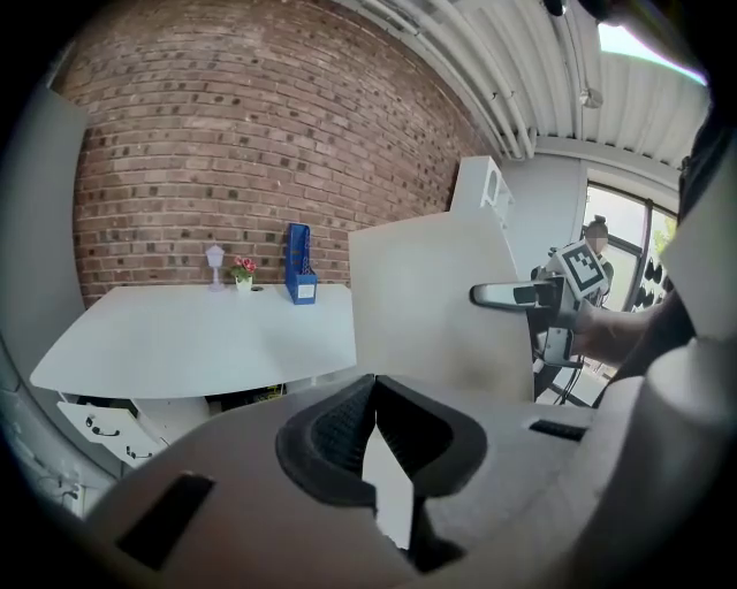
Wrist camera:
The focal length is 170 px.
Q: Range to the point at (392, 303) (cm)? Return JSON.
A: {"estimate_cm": 25.4}
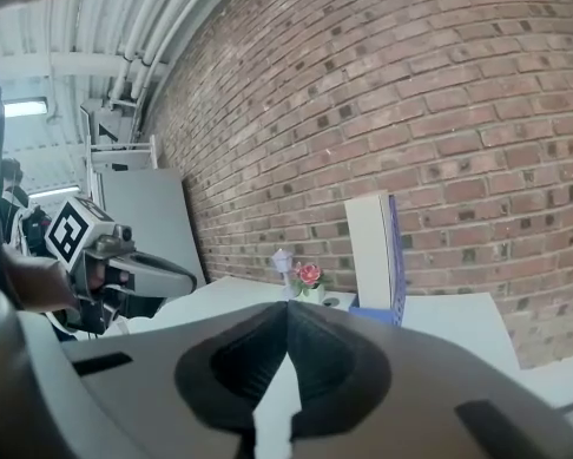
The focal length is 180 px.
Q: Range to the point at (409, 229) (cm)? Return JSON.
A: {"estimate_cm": 43.4}
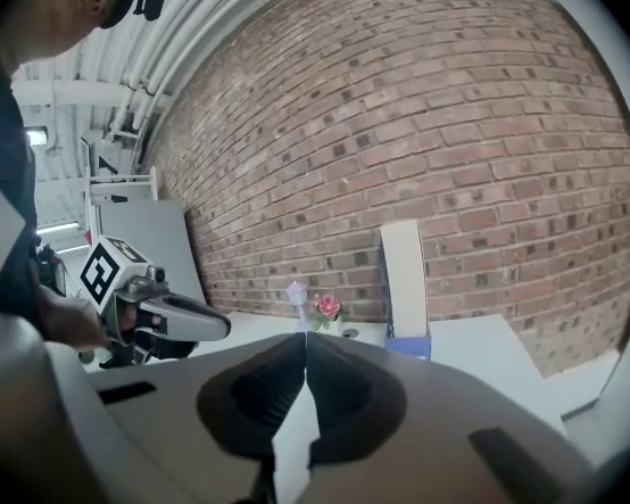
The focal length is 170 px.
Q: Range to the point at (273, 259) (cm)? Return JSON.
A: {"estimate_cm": 70.8}
